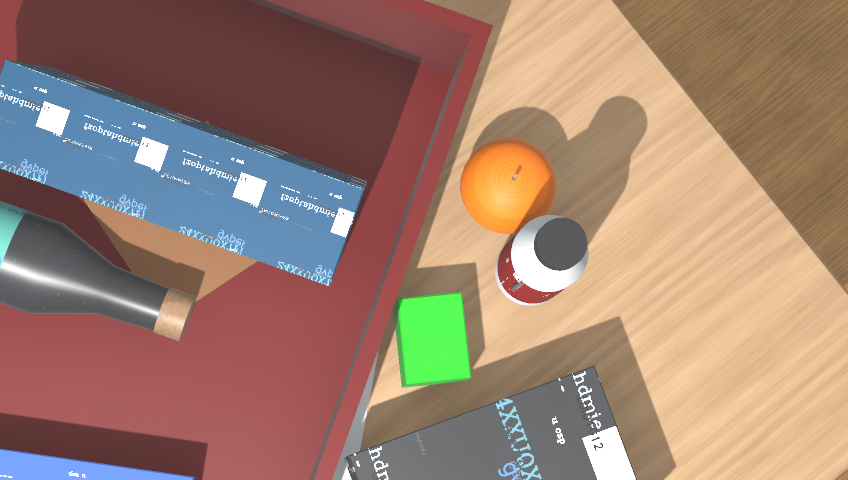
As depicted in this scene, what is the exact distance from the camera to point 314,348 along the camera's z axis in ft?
4.375

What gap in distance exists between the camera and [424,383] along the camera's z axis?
1.314 m

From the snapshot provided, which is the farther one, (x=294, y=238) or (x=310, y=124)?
(x=310, y=124)

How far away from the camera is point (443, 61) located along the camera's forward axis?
133.7 cm

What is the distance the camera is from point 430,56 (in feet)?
4.383

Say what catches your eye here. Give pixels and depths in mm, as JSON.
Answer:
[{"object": "box", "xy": [175, 171], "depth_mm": 1181}]

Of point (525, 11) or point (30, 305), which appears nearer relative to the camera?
point (30, 305)

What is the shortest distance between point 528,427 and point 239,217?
23.2 centimetres

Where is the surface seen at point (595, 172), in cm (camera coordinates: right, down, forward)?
(11.3, -4.5, 136.7)

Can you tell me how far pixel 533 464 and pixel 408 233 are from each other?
0.166 m

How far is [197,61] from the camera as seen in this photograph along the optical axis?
1.351 m

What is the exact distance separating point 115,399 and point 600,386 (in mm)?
308

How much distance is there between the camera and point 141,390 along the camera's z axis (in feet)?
4.334

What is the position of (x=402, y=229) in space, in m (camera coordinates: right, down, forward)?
(-0.013, -0.006, 1.239)

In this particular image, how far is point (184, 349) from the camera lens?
52.22 inches

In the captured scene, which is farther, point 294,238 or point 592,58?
point 592,58

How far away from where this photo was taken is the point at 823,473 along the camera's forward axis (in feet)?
4.440

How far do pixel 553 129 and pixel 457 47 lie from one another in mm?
112
